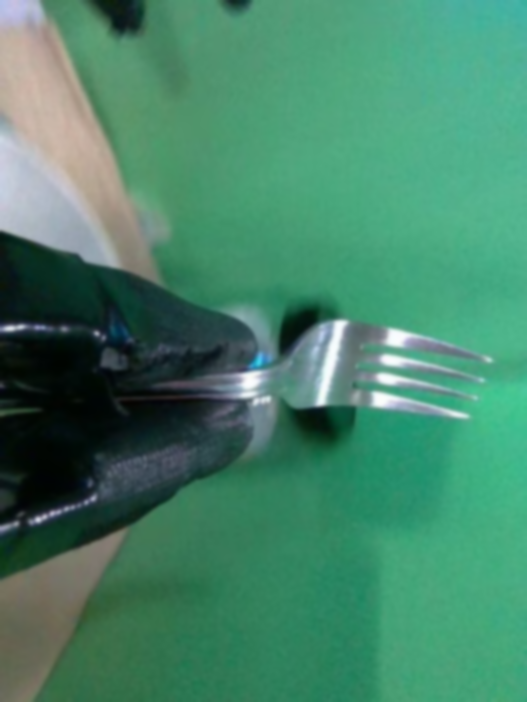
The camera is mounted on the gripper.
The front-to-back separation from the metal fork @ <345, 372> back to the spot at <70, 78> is 198 millimetres.
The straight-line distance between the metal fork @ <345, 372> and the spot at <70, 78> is 324 millimetres.
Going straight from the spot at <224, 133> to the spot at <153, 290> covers 291 millimetres.
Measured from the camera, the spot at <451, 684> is 173 millimetres away.
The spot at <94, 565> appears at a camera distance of 272 millimetres.
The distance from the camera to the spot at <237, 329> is 85 millimetres.
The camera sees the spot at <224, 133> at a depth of 317 millimetres.
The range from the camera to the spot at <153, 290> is 66 millimetres.
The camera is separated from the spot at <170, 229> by 356 millimetres.
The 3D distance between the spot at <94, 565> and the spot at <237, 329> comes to 252 millimetres.
